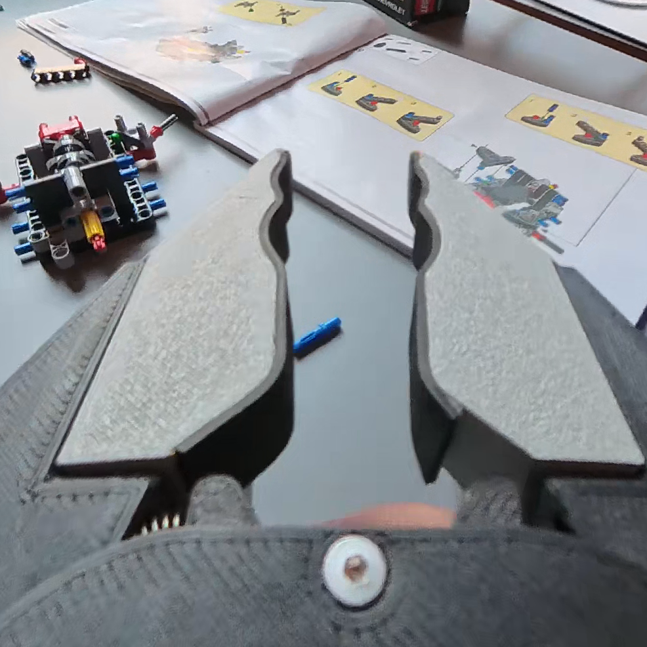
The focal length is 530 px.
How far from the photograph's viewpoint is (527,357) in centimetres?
7.8

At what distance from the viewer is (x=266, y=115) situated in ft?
1.06

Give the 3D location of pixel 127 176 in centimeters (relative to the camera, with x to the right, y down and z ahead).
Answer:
(-9.6, -7.5, 25.5)

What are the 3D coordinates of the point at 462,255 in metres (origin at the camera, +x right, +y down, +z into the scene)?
(0.026, -0.014, 0.095)

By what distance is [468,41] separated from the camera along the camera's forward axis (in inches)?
15.37

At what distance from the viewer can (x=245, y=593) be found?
0.182ft

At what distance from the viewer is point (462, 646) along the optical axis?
2.04 inches

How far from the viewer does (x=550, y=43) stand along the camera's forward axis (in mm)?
384

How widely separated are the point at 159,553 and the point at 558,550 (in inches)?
1.52

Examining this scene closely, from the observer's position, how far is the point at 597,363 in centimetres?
7.7

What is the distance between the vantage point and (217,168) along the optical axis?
302mm

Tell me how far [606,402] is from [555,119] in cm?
30.1
